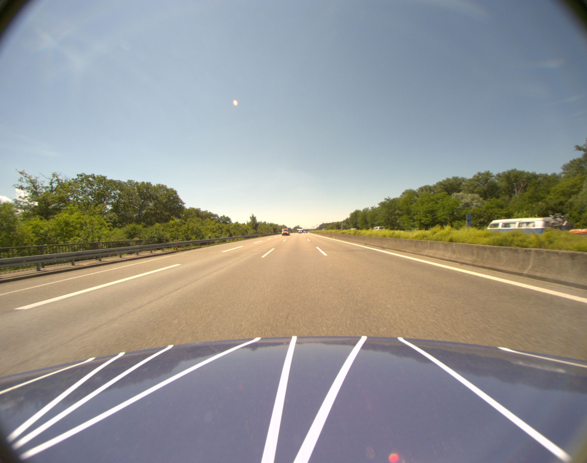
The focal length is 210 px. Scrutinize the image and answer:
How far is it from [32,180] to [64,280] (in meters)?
39.1

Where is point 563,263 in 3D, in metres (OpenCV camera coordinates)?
(7.02, 0.77, 5.39)

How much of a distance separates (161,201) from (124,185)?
27.4 ft

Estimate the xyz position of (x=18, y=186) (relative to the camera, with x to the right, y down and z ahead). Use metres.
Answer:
(-42.20, -7.28, 31.54)

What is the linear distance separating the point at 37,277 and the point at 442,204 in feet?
198

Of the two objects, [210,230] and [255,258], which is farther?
[210,230]

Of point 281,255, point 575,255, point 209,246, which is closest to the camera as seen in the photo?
point 575,255

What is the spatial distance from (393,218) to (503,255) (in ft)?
236

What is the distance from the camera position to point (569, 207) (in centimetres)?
3410

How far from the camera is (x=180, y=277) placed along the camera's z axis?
796 cm

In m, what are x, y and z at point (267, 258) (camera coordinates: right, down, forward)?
(-1.61, 1.50, 12.22)

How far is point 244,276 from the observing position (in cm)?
768

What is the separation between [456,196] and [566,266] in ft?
200

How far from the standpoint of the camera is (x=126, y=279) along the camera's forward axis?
303 inches

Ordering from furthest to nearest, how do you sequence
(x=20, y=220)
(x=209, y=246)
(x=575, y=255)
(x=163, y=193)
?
(x=163, y=193) > (x=209, y=246) > (x=20, y=220) > (x=575, y=255)

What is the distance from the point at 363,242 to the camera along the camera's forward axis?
71.1 ft

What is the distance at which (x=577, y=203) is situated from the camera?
3428cm

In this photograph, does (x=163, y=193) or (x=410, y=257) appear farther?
(x=163, y=193)

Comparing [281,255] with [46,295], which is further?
[281,255]

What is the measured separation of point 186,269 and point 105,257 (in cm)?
733

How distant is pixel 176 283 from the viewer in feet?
22.6

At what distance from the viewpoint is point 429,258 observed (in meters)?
10.6

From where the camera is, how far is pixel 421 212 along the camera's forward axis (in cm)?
5117
